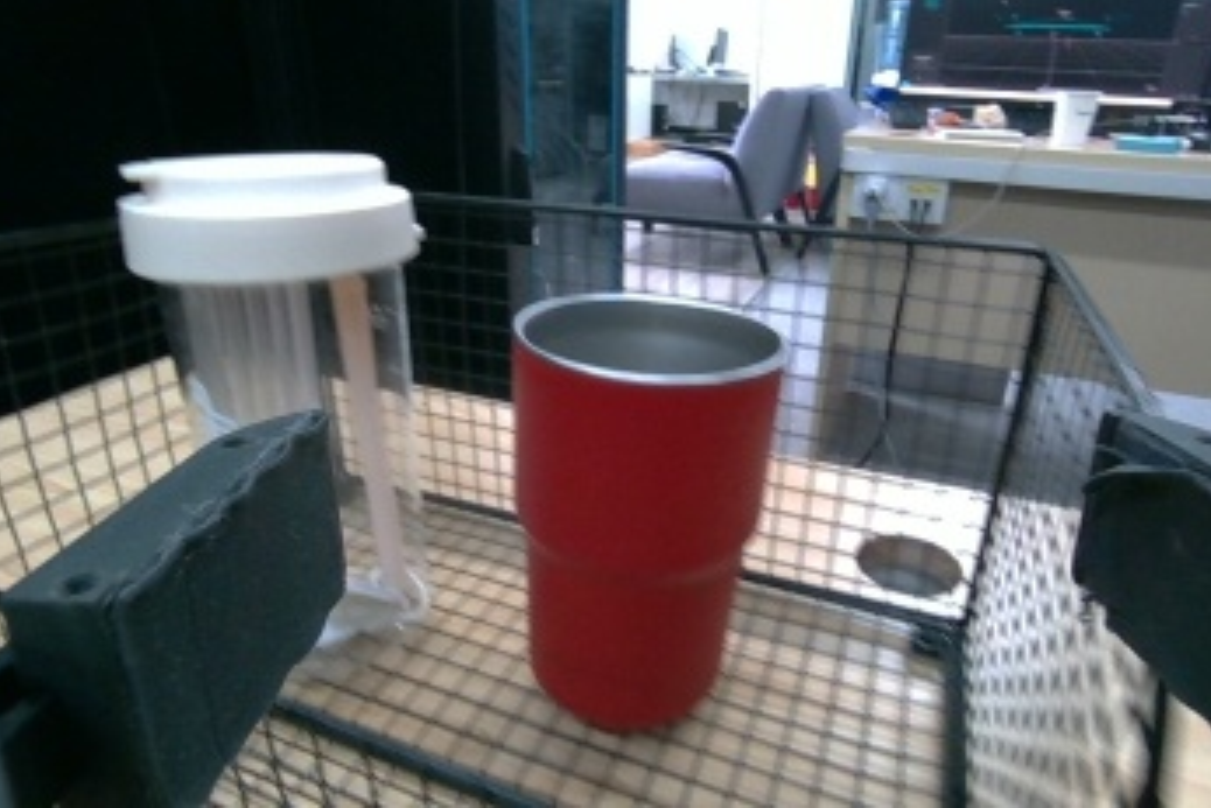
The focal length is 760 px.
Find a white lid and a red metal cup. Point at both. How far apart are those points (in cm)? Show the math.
White lid: pixel (274, 232), depth: about 21.1 cm
Red metal cup: pixel (645, 494), depth: about 21.1 cm
Offset across the image: about 12.6 cm
Depth offset = 21.1 - 21.1 = 0.0 cm
Straight-line distance = sqrt(offset across the image^2 + depth offset^2) = sqrt(12.6^2 + 0.0^2) = 12.6 cm
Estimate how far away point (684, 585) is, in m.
0.230
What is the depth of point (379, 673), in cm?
29.3
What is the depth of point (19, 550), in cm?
36.2
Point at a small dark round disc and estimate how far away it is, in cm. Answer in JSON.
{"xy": [908, 564], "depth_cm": 36.3}
